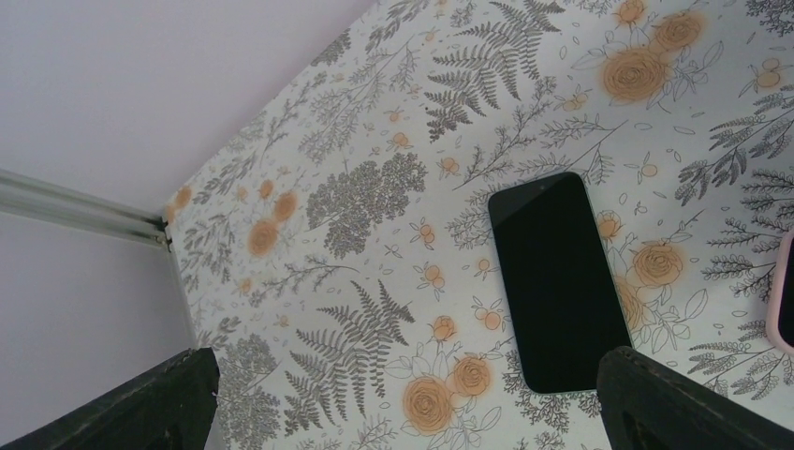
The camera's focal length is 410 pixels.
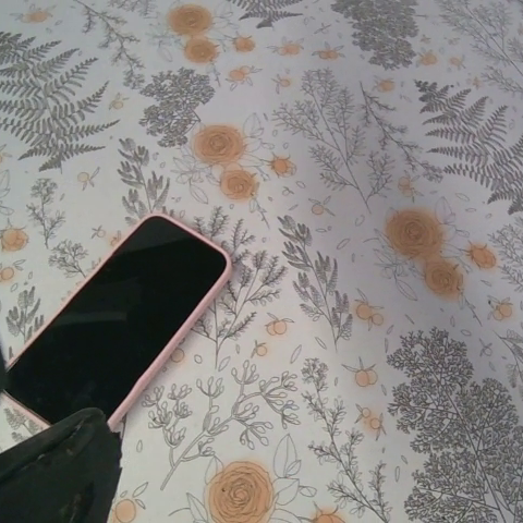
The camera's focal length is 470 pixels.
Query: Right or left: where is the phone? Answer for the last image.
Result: left
